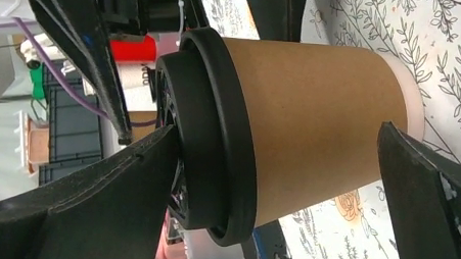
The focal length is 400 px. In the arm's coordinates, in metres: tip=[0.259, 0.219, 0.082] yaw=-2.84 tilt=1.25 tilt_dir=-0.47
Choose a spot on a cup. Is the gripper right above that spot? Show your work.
Cup: pixel (278, 119)
Where the gripper would land: (397, 119)
Offset right in the picture ≈ 0.007 m (as if seen from straight overhead; perspective puts the point's pixel left of the landing spot)
Offset up in the picture ≈ 0.007 m
Picture right, in the arm's axes = (cos(yaw), sin(yaw)) = (cos(-2.84), sin(-2.84)) = (-0.955, -0.297)
Picture up, in the arm's axes = (-sin(yaw), cos(yaw)) = (0.297, -0.955)
Move = offset right · picture right + offset up · picture up = 0.007 · (-0.955, -0.297) + 0.007 · (0.297, -0.955) = (-0.005, -0.009) m
New position = tip + move = (0.259, 0.219) + (-0.005, -0.009) = (0.254, 0.210) m
Distance to move = √((-0.005)² + (-0.009)²) = 0.010 m
Lined up (within 0.02 m)? 0.010 < 0.02, so yes
